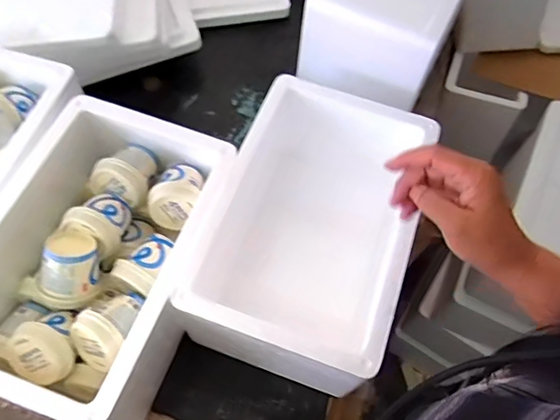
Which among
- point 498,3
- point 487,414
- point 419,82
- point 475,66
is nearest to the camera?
point 487,414

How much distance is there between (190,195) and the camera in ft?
1.919

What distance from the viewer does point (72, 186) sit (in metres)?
0.650

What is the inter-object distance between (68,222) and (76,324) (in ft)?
0.403

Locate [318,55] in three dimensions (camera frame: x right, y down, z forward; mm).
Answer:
(53, -214, 670)

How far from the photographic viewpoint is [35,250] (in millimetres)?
616

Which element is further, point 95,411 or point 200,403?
point 200,403

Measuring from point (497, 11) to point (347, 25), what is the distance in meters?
0.501

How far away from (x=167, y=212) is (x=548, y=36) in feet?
2.845

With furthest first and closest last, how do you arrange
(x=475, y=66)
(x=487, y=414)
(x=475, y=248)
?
(x=475, y=66), (x=475, y=248), (x=487, y=414)

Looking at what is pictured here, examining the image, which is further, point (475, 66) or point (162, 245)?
point (475, 66)

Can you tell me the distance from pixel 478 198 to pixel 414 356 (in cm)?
109.4

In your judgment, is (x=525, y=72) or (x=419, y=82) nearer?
(x=419, y=82)

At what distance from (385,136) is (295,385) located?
34.0cm

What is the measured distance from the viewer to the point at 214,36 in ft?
2.822

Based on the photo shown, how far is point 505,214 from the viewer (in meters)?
0.399

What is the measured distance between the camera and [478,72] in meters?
1.050

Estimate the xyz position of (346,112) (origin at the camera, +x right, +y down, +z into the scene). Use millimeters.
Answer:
(87, -127, 633)

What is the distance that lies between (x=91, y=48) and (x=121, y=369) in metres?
0.454

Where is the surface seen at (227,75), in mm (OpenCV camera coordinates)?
(-92, -234, 847)

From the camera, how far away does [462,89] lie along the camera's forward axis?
3.224ft

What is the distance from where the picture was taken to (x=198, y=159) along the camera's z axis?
0.610 meters

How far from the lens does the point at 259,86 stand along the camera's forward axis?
855 mm
